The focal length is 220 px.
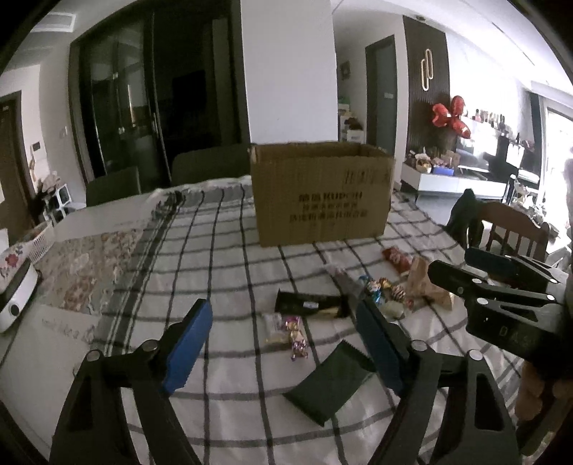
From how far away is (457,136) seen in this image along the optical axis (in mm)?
1774

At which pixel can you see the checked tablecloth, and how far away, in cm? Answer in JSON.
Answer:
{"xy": [222, 250], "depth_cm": 38.0}

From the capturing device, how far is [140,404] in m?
0.044

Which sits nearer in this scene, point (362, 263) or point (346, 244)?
point (362, 263)

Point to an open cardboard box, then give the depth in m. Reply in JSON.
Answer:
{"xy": [320, 191], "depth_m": 0.322}

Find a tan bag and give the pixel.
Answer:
[425, 284]

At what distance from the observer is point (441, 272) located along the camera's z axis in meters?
0.125

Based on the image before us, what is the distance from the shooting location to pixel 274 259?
1.158ft

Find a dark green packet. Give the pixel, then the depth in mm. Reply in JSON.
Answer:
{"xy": [328, 387], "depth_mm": 173}

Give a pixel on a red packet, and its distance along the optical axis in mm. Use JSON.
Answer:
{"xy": [395, 258], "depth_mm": 311}

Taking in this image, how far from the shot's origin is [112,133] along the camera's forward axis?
1229 mm

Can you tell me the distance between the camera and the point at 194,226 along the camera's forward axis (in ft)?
1.516

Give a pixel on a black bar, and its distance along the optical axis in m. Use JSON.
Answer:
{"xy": [309, 304], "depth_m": 0.259}

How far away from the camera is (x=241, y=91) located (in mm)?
1135

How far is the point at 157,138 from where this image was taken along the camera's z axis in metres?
1.329

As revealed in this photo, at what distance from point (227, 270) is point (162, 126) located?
62.31 inches

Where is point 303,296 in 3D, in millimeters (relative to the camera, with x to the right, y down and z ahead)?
(25, 67, 272)

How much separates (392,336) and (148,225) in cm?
56.9

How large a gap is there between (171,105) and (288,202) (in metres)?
1.568

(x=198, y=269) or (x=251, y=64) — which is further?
(x=251, y=64)

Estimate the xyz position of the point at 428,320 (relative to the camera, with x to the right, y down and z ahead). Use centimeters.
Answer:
(18.6, 9.9, 22.7)

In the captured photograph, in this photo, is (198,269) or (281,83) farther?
(281,83)

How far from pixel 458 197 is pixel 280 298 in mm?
2853
